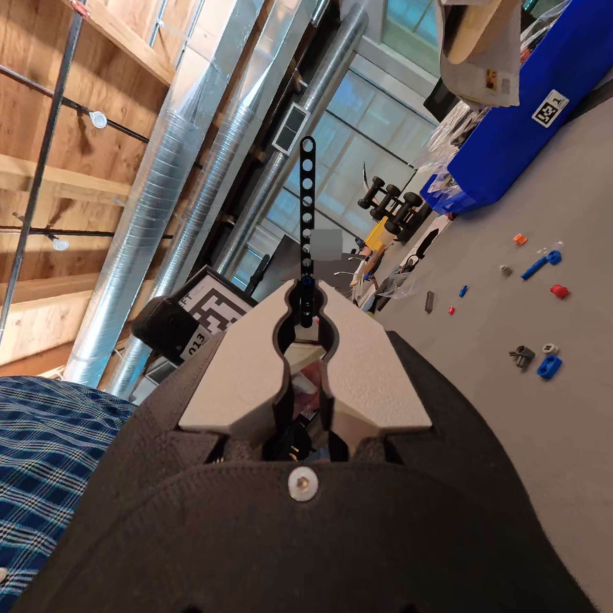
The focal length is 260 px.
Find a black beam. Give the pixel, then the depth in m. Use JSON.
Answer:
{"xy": [306, 212], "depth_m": 0.135}

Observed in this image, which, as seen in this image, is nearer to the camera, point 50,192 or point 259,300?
point 50,192

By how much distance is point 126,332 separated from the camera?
4196 mm

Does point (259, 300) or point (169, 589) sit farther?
point (259, 300)

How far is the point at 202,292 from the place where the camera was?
2.656 feet

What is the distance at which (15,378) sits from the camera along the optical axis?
12.91 inches

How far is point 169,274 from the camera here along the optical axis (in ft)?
11.987

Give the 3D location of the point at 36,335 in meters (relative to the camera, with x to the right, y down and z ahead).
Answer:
(-3.341, 0.357, 3.179)

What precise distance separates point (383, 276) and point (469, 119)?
0.738 metres

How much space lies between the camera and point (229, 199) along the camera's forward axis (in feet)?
14.196

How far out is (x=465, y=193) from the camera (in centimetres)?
42.5

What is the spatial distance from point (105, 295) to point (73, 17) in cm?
236.6

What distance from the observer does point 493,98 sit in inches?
8.91

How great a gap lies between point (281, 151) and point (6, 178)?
10.846ft

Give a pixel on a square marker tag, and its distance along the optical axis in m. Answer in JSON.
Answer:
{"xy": [549, 111], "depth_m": 0.384}

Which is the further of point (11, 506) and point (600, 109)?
point (600, 109)

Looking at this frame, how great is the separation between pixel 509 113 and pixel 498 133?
0.092 ft

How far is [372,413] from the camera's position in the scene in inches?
2.63

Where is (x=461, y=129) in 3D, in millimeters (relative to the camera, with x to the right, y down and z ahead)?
(260, -297, 432)
